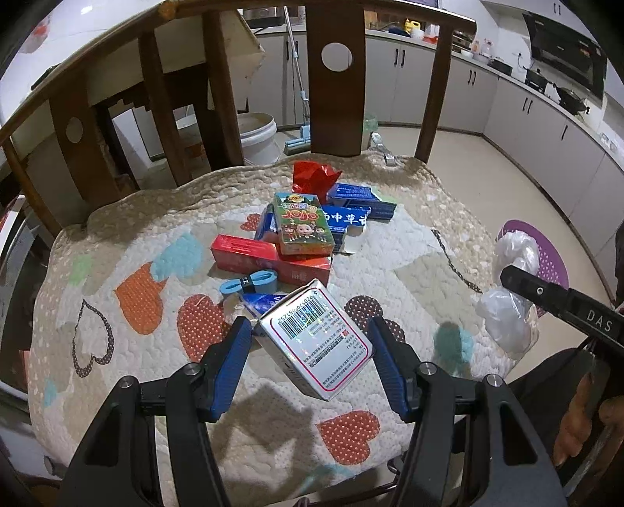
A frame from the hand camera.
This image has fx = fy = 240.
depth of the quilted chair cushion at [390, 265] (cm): 29
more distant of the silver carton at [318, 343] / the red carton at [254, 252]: red carton
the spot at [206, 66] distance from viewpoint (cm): 23
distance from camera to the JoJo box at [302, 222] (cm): 26
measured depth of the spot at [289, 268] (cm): 25
